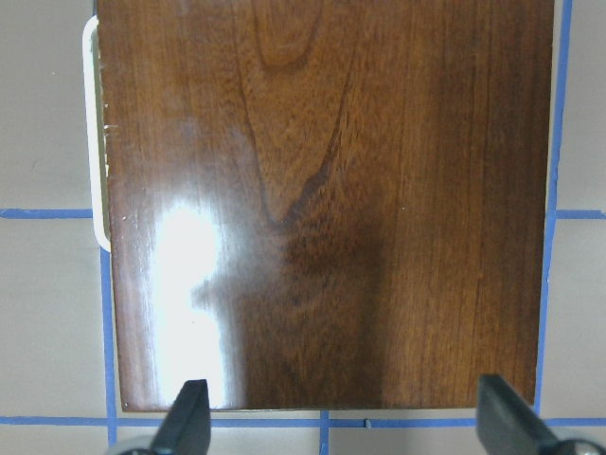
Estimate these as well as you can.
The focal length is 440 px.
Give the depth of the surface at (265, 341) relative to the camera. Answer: 10.5 in
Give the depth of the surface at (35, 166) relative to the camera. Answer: 18.4 in
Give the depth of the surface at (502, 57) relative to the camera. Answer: 9.8 in
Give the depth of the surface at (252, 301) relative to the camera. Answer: 10.3 in
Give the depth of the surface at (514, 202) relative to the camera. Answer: 10.2 in
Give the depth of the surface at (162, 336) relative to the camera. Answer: 10.4 in
